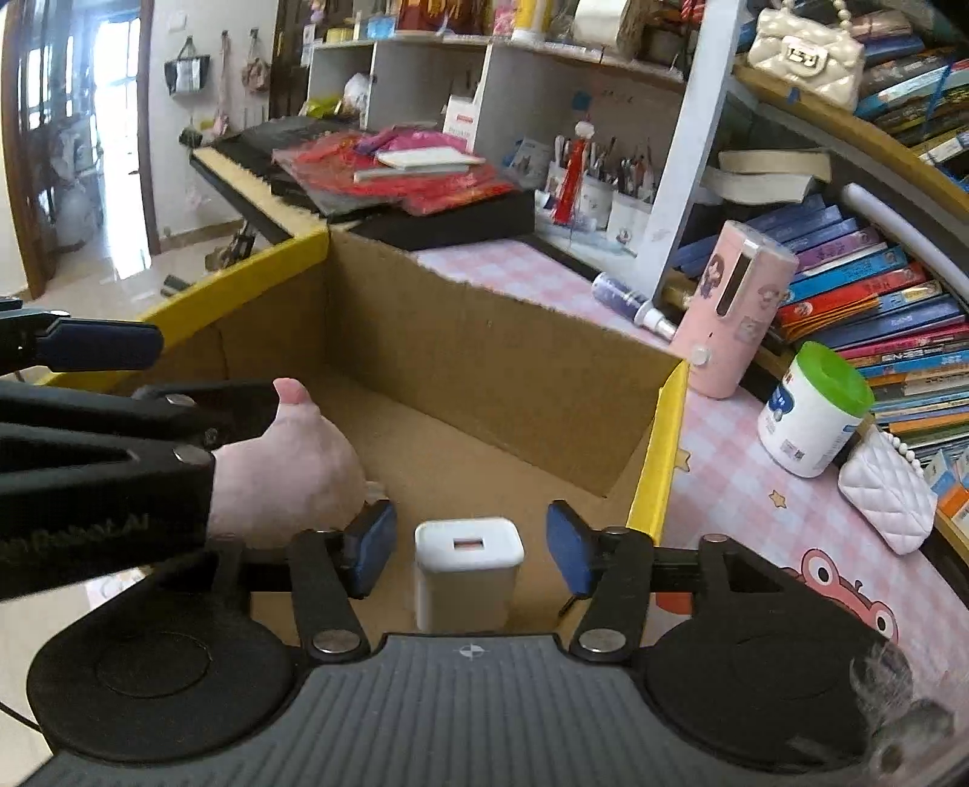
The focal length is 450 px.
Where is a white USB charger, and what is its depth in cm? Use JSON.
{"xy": [467, 568], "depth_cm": 12.1}
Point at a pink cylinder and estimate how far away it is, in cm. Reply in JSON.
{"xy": [732, 308], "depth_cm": 35.1}
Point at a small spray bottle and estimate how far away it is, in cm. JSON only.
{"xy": [632, 306], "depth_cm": 48.2}
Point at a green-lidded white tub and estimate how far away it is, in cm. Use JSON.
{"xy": [811, 411], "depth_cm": 30.9}
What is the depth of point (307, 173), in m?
0.579
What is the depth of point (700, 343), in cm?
39.1
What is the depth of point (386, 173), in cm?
57.8
